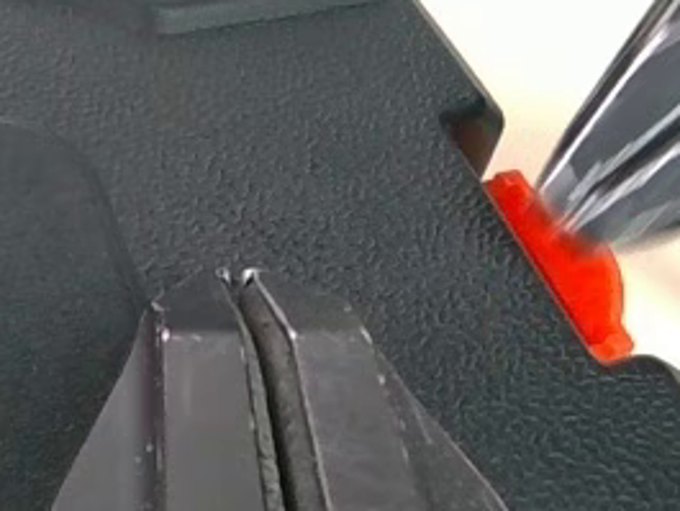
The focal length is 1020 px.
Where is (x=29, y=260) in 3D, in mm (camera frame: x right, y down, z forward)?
(-32, 1, 103)

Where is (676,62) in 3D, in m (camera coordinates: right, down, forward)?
(0.034, -0.020, 0.111)

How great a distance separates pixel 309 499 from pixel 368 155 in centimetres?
6.9

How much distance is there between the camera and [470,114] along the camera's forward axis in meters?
0.139

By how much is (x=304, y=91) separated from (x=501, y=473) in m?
0.054

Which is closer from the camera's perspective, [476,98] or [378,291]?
[378,291]

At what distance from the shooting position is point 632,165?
114mm

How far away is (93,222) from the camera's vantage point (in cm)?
10.8

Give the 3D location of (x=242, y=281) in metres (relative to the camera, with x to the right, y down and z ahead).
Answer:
(-0.010, 0.003, 0.103)

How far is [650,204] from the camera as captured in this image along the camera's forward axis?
0.113 m

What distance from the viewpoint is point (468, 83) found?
142 mm

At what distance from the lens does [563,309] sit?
122 mm

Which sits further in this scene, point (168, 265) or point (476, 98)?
point (476, 98)

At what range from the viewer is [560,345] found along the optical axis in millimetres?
118

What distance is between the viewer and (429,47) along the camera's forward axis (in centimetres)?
14.4

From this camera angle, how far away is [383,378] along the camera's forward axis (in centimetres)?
7.5

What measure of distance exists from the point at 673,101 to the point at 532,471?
0.133 feet

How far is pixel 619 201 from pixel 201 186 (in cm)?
4.5

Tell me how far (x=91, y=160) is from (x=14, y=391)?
0.105ft

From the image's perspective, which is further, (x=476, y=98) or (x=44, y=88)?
(x=476, y=98)

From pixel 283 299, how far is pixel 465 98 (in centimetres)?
6.1
